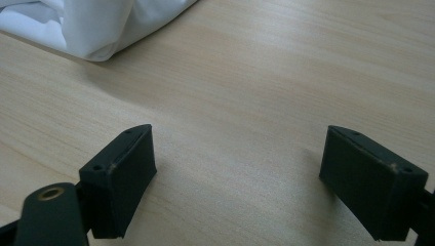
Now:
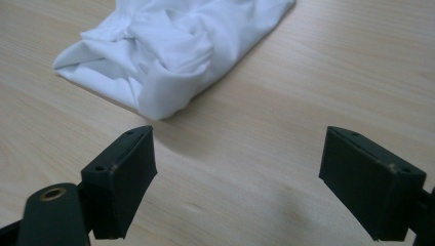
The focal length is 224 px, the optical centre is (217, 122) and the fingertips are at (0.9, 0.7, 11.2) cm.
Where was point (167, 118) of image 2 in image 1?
[103, 61]
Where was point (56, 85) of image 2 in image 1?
out of view
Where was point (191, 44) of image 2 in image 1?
out of view
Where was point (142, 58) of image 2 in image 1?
out of view
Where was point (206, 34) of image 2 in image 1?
out of view
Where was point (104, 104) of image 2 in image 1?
[32, 50]
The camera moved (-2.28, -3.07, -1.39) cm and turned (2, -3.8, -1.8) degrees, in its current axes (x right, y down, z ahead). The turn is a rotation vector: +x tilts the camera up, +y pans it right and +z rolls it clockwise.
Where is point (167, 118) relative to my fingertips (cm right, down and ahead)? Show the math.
In image 1: (103, 61)
Lens distortion: small
Corrected for the turn = (103, 61) rotated by (-2, 3.8, 1.8) degrees = (124, 68)
Shift in y = 68 - 118 = -50 px
Pixels from centre = 68 - 122 = -54 px
Depth = (focal length * move down - pixels from centre * move ahead) / shift = (224 * (-3.07) - (-54) * (-1.39)) / (-50) = (-687.68 - 75.06) / (-50) = -762.74 / (-50) = 15.3 cm
Right of the camera = (x - centre x) * depth / focal length = (167 - 217) * 15.3 / 224 = -3.4 cm
Down from the camera = (y - centre y) * depth / focal length = (118 - 122) * 15.3 / 224 = -0.3 cm
Offset = (right, down, depth) - fingertips = (-3.4, -0.3, 15.3) - (0.9, 0.7, 11.2) = (-4.3, -1.0, 4.1) cm
Would the fingertips close on that exact spot? no
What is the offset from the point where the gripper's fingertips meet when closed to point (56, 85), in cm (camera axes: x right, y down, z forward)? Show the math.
In image 1: out of view, so can't triangulate
Estimated depth ≈ 17.6 cm
Right of the camera = (x - centre x) * depth / focal length = (56 - 217) * 17.6 / 224 = -12.7 cm
Down from the camera = (y - centre y) * depth / focal length = (85 - 122) * 17.6 / 224 = -2.9 cm
Offset = (right, down, depth) - fingertips = (-12.7, -2.9, 17.6) - (0.9, 0.7, 11.2) = (-13.6, -3.6, 6.4) cm
Would the fingertips close on that exact spot? no
